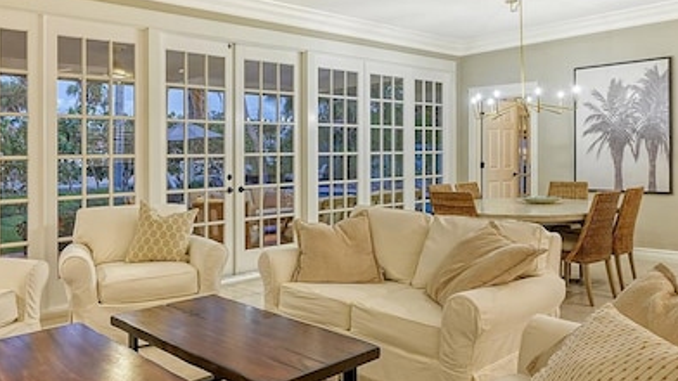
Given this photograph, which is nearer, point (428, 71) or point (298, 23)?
point (298, 23)

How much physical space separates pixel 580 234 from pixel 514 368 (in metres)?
2.02

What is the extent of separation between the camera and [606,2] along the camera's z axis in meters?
5.71

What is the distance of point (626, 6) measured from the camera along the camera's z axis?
19.4ft

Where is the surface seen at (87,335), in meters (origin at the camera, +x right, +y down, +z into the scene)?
(-1.08, 0.62, 2.37)

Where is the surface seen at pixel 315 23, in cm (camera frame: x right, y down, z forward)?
(-25, -174, 577)

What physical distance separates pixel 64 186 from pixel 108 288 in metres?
1.16

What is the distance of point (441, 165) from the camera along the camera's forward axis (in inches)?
299

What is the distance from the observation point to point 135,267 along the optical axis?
368cm

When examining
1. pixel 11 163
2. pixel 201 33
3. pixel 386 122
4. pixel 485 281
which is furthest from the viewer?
pixel 386 122

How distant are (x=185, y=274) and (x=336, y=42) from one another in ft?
11.0

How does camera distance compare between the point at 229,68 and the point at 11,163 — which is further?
the point at 229,68

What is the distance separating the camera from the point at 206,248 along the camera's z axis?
3814mm

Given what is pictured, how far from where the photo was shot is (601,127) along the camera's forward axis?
21.4 ft

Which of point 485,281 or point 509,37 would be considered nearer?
point 485,281

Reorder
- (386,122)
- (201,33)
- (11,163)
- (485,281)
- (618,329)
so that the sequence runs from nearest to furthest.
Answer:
(618,329) → (485,281) → (11,163) → (201,33) → (386,122)

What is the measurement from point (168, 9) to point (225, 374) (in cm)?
351

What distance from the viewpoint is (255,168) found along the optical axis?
5429 mm

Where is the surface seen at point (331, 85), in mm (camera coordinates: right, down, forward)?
(-97, -1137, 6070)

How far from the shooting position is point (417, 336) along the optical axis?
273 cm

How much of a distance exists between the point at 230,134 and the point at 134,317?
2.74 m

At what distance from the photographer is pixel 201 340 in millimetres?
2370

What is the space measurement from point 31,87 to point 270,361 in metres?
2.97
